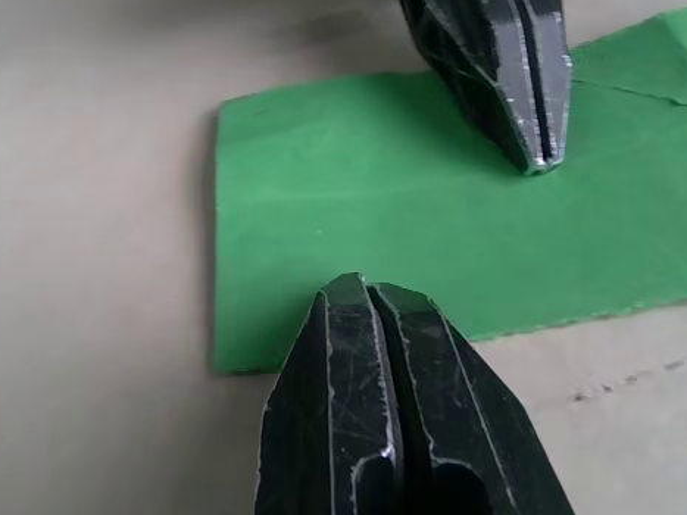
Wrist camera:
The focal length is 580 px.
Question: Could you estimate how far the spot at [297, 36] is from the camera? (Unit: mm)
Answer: 158 mm

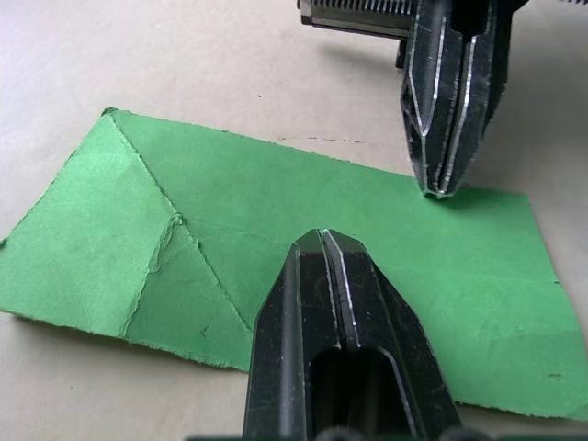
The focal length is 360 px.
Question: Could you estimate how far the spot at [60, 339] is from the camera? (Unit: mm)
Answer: 84 mm

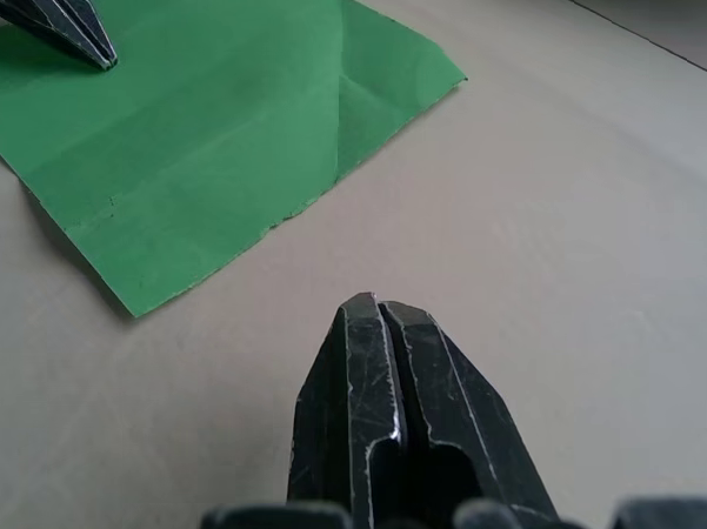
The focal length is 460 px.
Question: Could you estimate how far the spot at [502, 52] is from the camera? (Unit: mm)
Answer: 192 mm

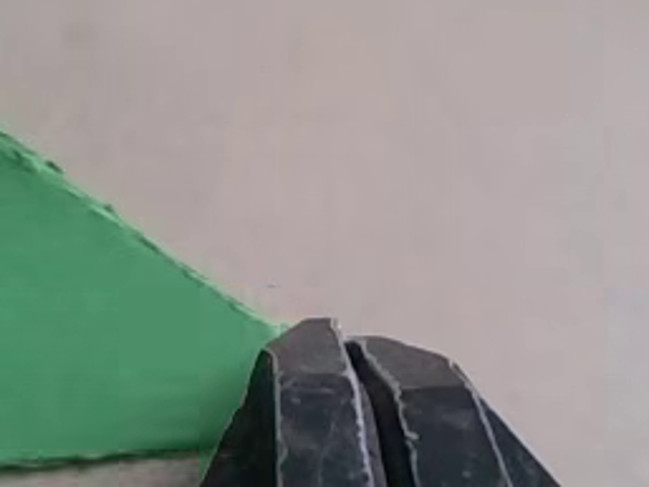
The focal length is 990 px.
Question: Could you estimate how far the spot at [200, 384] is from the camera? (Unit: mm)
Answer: 104 mm

